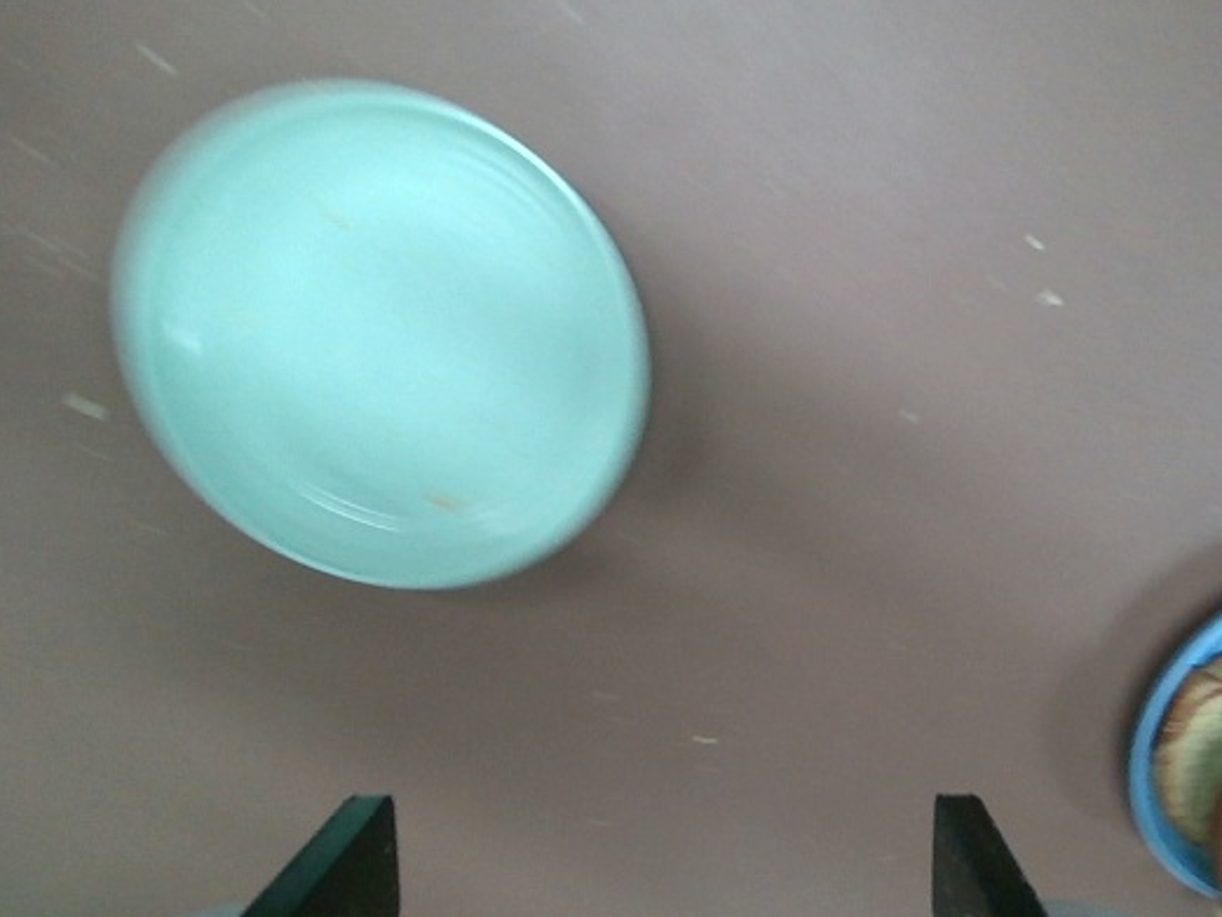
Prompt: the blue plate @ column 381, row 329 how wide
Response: 22.2cm

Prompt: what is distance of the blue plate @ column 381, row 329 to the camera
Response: 37.3cm

